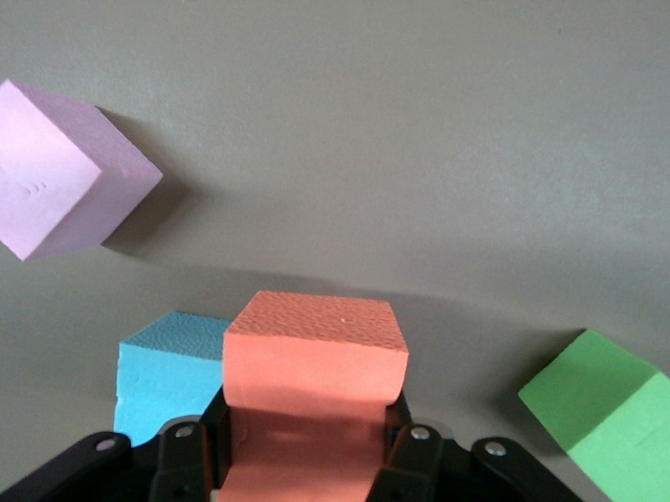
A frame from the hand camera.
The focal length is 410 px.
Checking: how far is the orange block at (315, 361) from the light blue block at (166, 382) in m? ~0.113 m
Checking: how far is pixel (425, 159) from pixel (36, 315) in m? ~0.269 m
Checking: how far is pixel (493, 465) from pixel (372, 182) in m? ~0.170 m
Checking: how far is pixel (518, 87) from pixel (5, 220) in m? ~0.274 m
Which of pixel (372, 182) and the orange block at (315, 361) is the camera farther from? That would be pixel (372, 182).
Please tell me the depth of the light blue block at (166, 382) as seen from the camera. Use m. The light blue block at (166, 382) sits about 0.205 m away.
